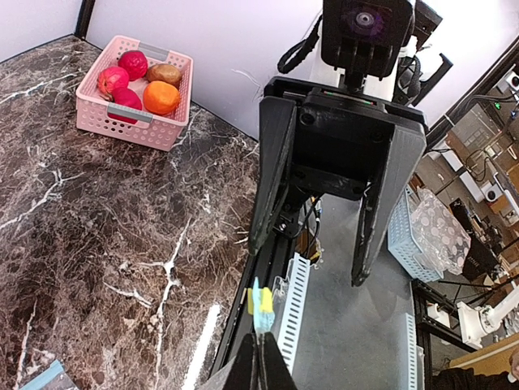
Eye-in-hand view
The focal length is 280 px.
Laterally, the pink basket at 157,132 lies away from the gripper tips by 6.9 in left.
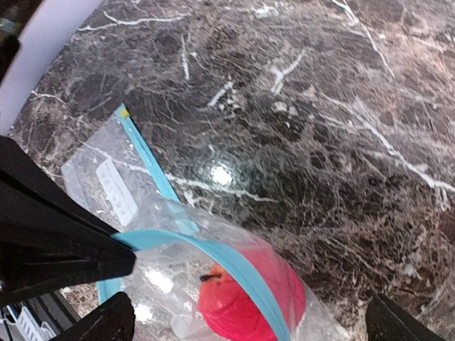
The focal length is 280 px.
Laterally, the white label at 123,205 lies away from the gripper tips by 5.6 in left.
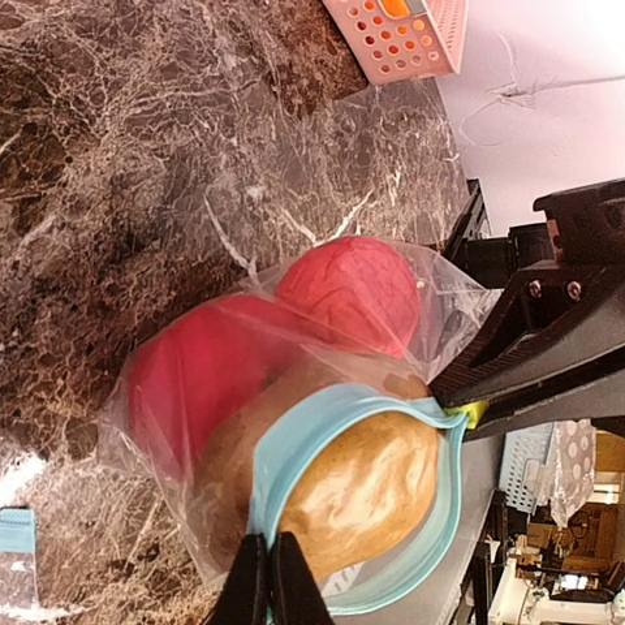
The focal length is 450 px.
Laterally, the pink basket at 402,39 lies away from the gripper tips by 4.4 in right.
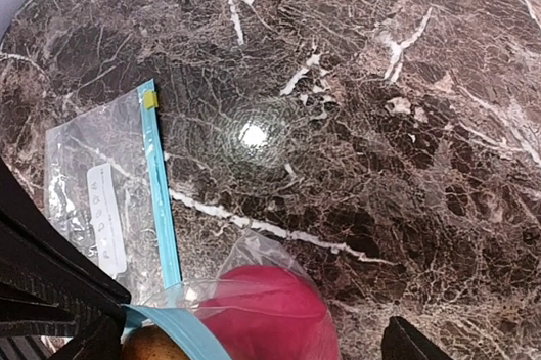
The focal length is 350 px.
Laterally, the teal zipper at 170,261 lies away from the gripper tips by 2.2 in left.
